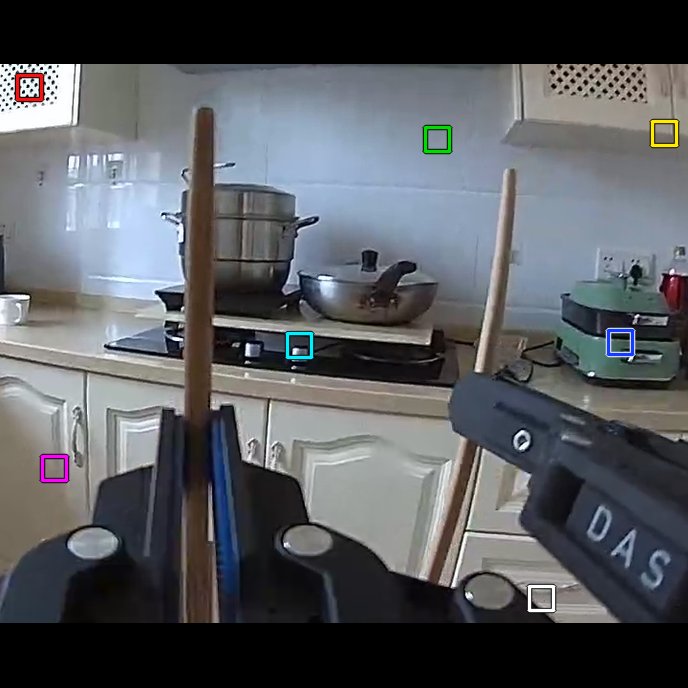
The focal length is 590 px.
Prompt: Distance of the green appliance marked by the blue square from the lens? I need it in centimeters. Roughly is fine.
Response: In this image, the depth of the green appliance marked by the blue square is roughly 111cm.

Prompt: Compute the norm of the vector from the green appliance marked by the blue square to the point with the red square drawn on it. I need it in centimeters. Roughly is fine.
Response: The distance separating the green appliance marked by the blue square and the point with the red square drawn on it is roughly 162cm.

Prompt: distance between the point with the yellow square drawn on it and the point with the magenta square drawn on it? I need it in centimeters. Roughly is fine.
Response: The vector from the point with the yellow square drawn on it to the point with the magenta square drawn on it has a length of 161cm.

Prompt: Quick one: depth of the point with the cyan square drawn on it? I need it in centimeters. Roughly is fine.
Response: The distance between the lens and the point with the cyan square drawn on it is 123cm.

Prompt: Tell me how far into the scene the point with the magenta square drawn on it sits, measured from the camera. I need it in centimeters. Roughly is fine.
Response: The camera depth at the point with the magenta square drawn on it is 124cm.

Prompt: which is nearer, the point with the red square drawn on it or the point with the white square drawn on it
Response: Comparing how far the point with the red square drawn on it and the point with the white square drawn on it are from the camera, the nearer is the point with the white square drawn on it.

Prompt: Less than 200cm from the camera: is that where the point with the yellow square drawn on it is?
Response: yes

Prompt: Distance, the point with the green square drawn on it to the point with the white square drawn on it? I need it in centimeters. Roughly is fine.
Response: A string stretched from the point with the green square drawn on it to the point with the white square drawn on it would measure 116cm.

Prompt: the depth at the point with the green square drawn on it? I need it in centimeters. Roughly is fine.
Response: The point with the green square drawn on it appears at a camera distance of 153cm.

